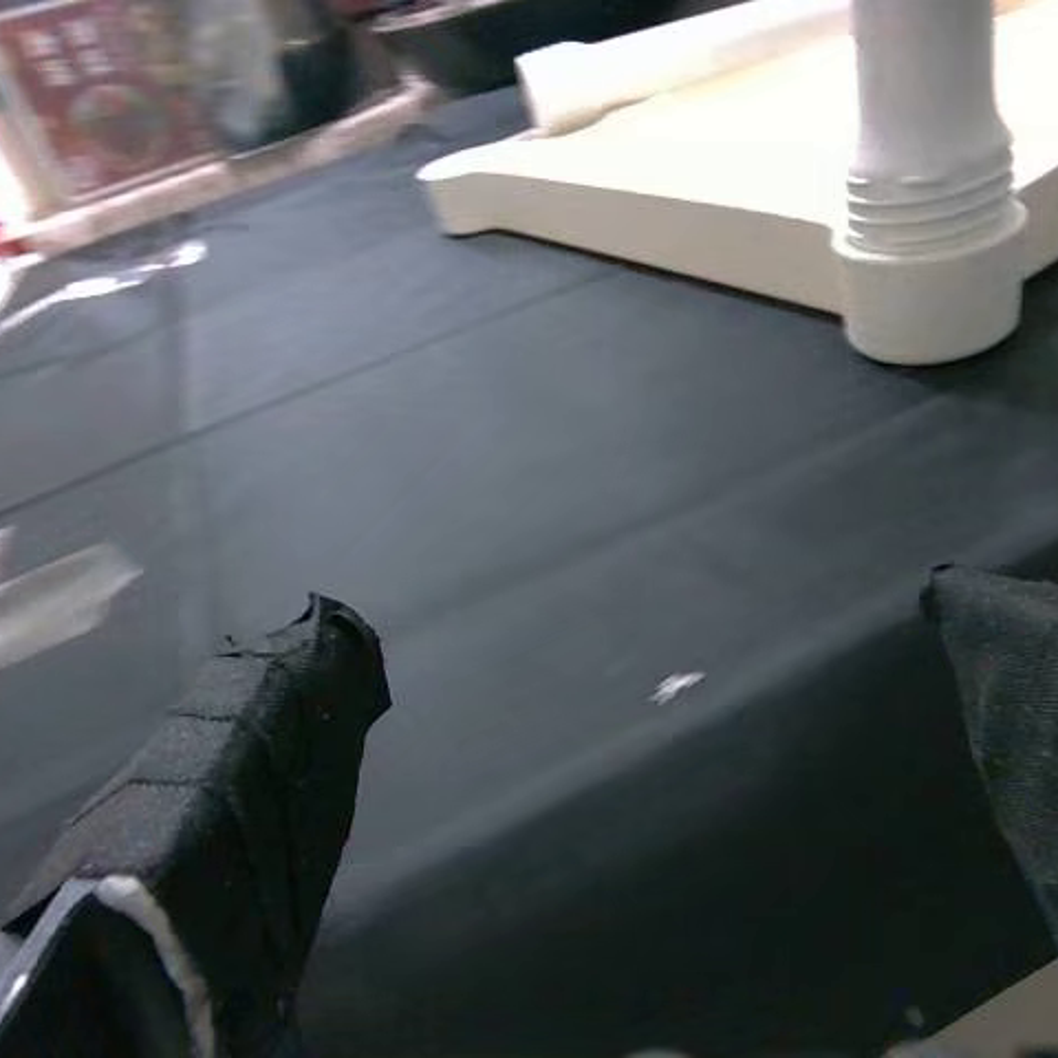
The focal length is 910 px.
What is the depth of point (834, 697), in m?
0.177
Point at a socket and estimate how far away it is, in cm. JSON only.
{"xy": [933, 285], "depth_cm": 24.6}
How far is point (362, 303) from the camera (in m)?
0.455
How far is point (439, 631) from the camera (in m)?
0.221
